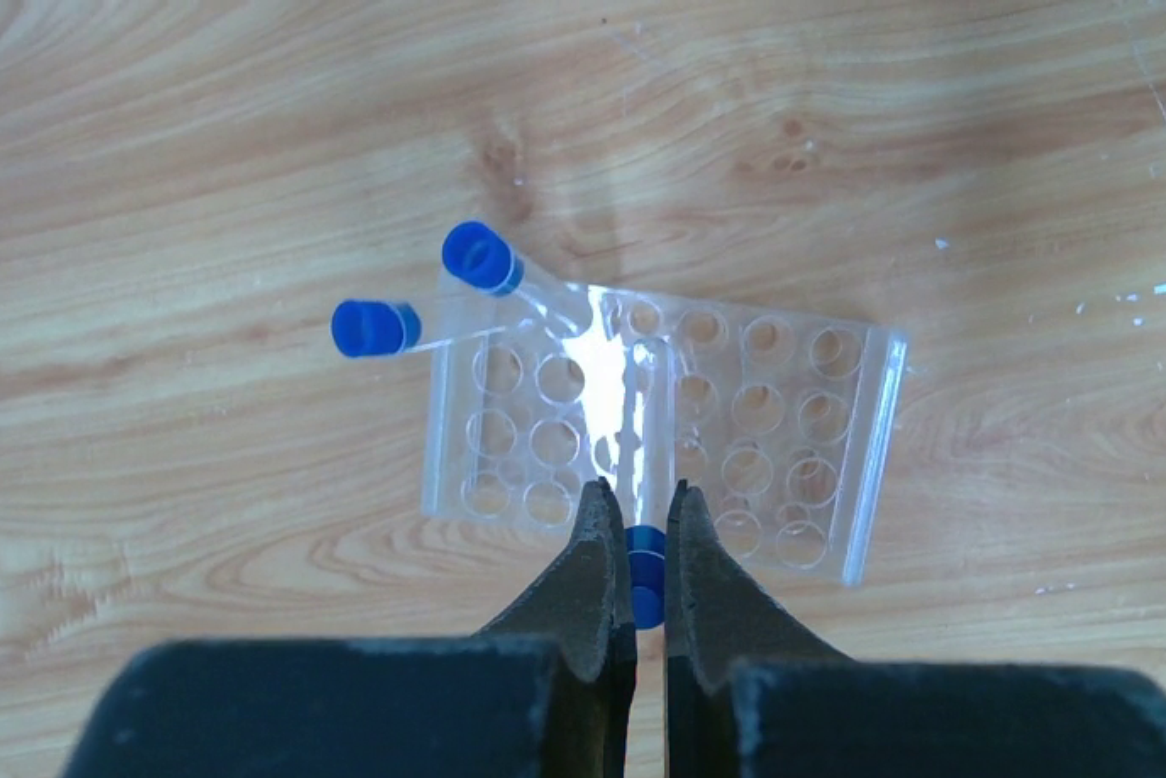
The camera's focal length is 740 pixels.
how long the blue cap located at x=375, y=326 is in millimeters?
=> 19
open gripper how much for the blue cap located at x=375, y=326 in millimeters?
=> 12
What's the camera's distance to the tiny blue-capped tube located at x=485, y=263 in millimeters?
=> 156
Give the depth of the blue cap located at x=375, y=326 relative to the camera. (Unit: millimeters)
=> 158
